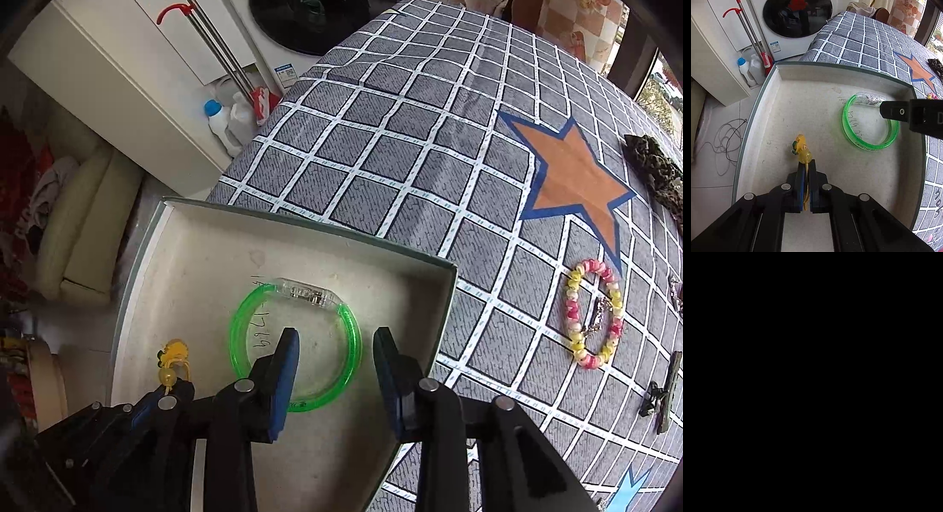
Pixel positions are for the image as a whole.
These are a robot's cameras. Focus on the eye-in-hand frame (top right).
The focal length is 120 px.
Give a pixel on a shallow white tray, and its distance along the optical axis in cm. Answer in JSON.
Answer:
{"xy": [844, 68], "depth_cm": 14.6}

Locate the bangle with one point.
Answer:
(846, 123)

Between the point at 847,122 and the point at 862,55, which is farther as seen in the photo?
the point at 862,55

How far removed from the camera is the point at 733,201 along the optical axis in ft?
0.285

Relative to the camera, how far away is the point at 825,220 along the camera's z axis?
104 mm

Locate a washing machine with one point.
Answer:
[796,17]

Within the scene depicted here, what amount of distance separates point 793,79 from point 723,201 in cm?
99.4

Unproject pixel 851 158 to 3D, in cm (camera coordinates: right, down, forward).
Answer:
(3.9, 3.6, 13.0)

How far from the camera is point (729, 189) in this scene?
59.6 centimetres

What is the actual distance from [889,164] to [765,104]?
17.7 cm

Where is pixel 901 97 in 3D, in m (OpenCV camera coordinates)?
(0.139, -0.048, 0.157)

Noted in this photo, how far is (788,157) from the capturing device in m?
0.133

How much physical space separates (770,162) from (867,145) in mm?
115

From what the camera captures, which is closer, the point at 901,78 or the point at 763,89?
the point at 763,89

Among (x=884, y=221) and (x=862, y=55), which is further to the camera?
(x=862, y=55)

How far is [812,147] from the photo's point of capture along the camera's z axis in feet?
0.448

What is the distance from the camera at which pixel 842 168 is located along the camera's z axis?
126 millimetres

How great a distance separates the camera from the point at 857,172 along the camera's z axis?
0.406 feet

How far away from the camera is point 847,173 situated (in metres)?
0.124

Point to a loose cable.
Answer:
(729,139)

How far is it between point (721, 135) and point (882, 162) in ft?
3.438
